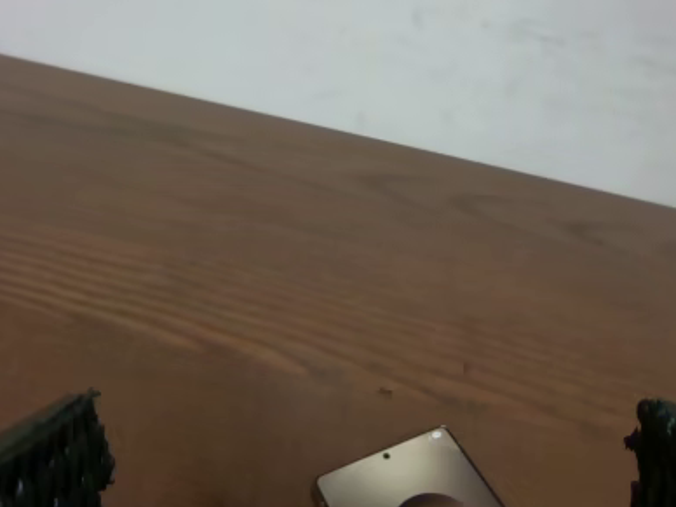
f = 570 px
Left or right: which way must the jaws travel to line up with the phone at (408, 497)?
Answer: I'd say right.
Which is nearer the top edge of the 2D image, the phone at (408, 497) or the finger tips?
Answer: The finger tips are closer to the top edge than the phone at (408, 497).
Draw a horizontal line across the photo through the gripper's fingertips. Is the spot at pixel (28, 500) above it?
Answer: No.
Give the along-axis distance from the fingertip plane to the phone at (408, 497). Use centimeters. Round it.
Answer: About 11cm, forward only.
